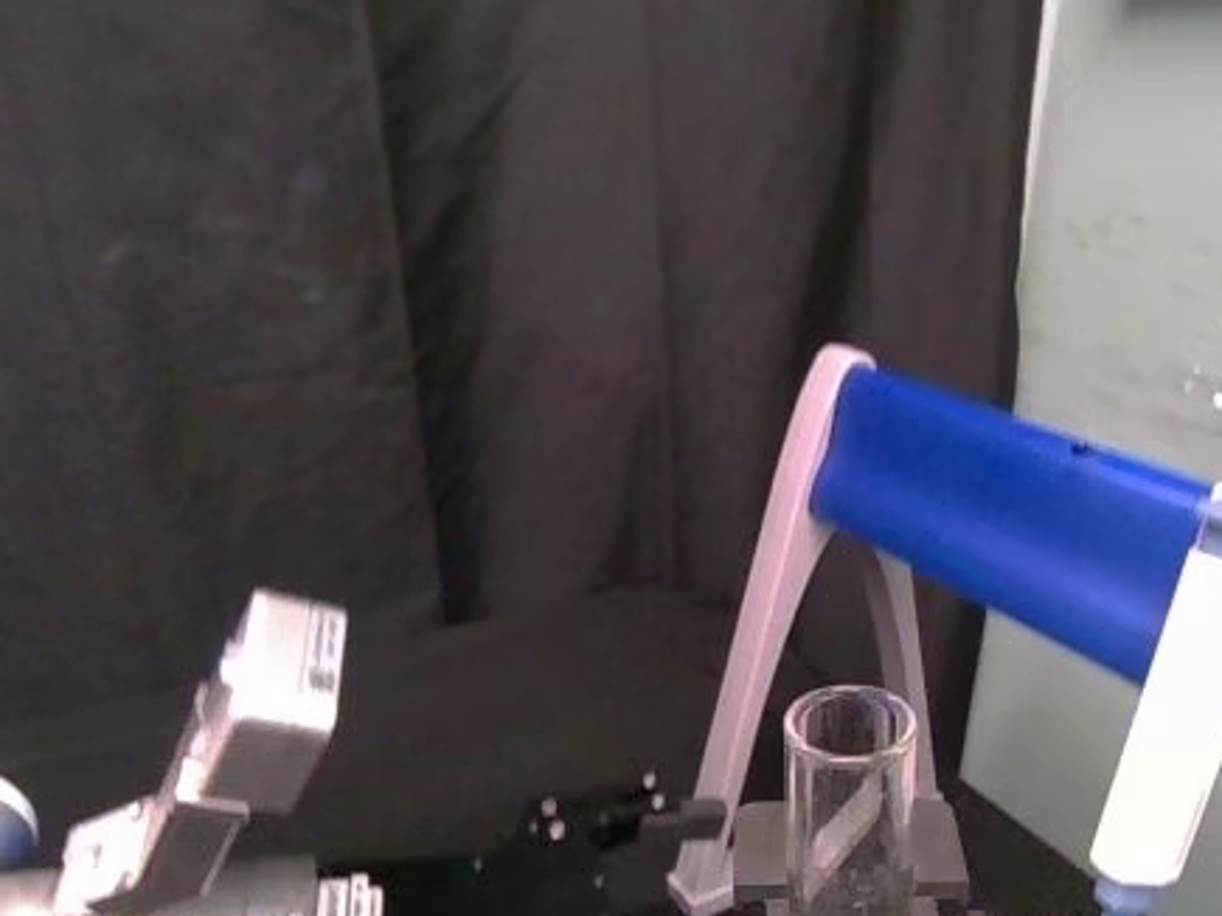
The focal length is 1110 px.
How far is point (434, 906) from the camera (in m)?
0.380
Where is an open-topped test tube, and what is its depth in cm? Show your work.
Position in the image: (849, 866)
Edges: (788, 878), (912, 877)
Apparent size = sqrt((912 - 788)^2 + (878 - 877)^2) = 124 px
Actual size ≈ 1.5 cm
Depth = focal length * actual size / apparent size = 1110 * 1.5 / 124 = 13.4 cm
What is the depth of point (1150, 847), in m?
0.326
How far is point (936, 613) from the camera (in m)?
1.052
